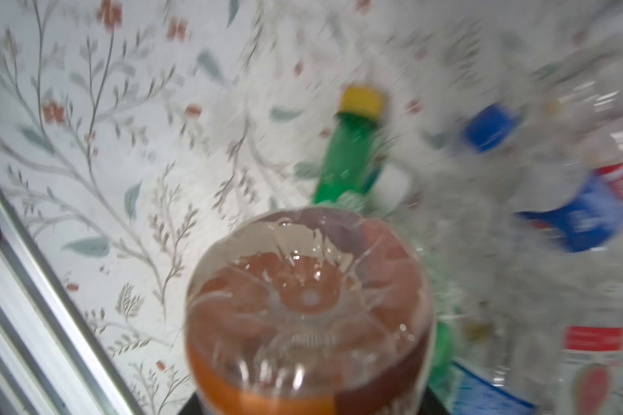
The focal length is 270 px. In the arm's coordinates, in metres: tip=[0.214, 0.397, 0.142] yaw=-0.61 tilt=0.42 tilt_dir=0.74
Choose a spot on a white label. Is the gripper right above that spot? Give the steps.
White label: pixel (592, 345)
Going straight down, the gripper lands at: (297, 267)
Gap right in the image ≈ 0.221 m
Gap up in the image ≈ -0.051 m
Image right, in the arm's axes = (cos(yaw), sin(yaw)) = (cos(-0.61), sin(-0.61)) = (0.820, -0.573)
Image up, in the arm's axes = (-sin(yaw), cos(yaw)) = (0.573, 0.820)
Move = gap right × image right + gap up × image up = 0.221 × (0.820, -0.573) + (-0.051) × (0.573, 0.820) = (0.152, -0.168) m
Goal = tip + move = (0.214, 0.397) + (0.152, -0.168) = (0.366, 0.229) m
Length of the move = √(0.152² + (-0.168)²) = 0.227 m
Lined up (within 0.02 m)? 0.227 ≥ 0.02, so no
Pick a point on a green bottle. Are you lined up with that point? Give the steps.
Green bottle: pixel (347, 168)
Going straight down, the gripper lands at: (297, 267)
Gap right in the image ≈ 0.028 m
Gap up in the image ≈ 0.071 m
Image right, in the arm's axes = (cos(yaw), sin(yaw)) = (cos(-0.61), sin(-0.61)) = (0.820, -0.573)
Image up, in the arm's axes = (-sin(yaw), cos(yaw)) = (0.573, 0.820)
Move = gap right × image right + gap up × image up = 0.028 × (0.820, -0.573) + 0.071 × (0.573, 0.820) = (0.064, 0.042) m
Goal = tip + move = (0.214, 0.397) + (0.064, 0.042) = (0.278, 0.439) m
Length of the move = √(0.064² + 0.042²) = 0.077 m
Lined up (within 0.02 m)? 0.077 ≥ 0.02, so no
